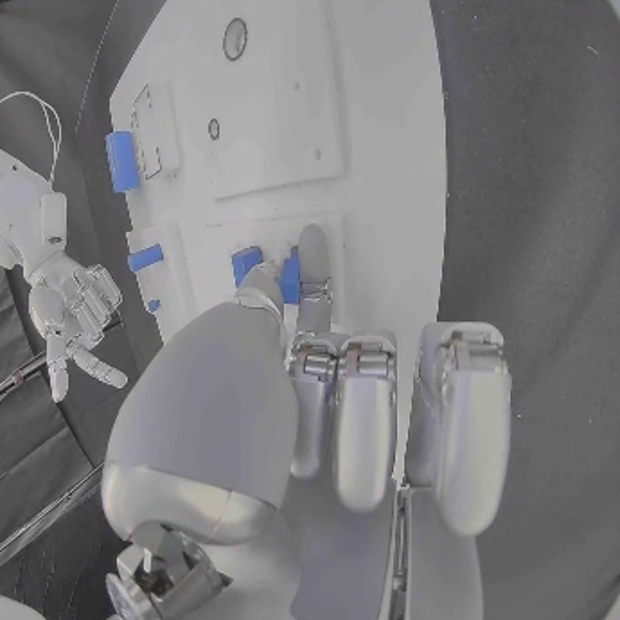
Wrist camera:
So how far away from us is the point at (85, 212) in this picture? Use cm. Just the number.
66.3
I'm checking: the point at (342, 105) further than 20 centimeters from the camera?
Nope.
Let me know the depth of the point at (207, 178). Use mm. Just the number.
166
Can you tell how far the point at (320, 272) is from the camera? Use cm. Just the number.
12.9
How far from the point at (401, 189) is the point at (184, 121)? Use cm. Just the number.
18.1
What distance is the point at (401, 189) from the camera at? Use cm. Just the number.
11.0
